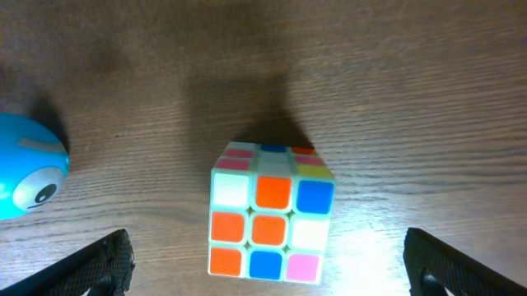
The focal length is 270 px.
Operator: Hey, is the blue ball at pixel column 34, row 154 within 320 millimeters of your fingertips right now? Return a boolean.
Robot: true
Operator: Tell me the sideways offset of the colour cube at pixel column 272, row 179 relative to the end effector. No need to be exact.
Robot: right 5 millimeters
Operator: What is the forward (approach-axis) distance from the jaw tips to the colour cube at pixel column 272, row 179? No need to be exact.
Robot: 29 millimeters
